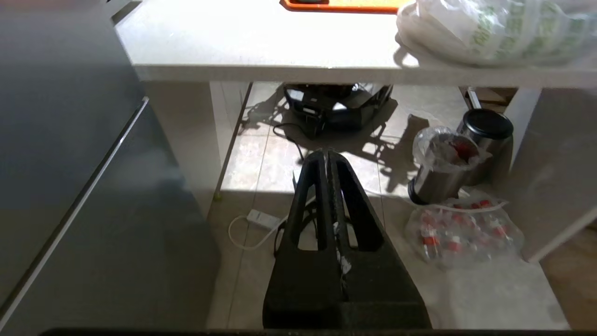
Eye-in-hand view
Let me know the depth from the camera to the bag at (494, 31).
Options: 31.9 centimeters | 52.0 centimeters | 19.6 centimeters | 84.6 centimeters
52.0 centimeters
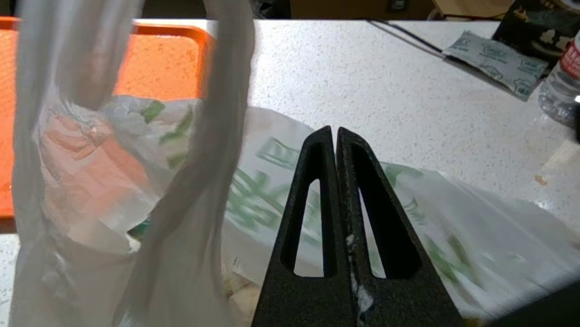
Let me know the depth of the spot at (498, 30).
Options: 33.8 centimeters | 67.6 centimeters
67.6 centimeters
